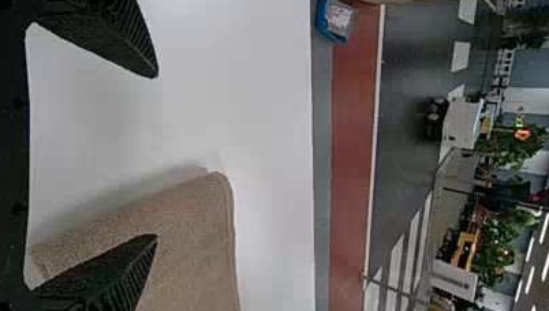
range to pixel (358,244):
120.7 inches
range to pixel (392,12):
110.5 inches
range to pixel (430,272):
253.6 inches
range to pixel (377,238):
137.5 inches
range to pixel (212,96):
12.6 inches
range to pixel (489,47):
342.4 inches
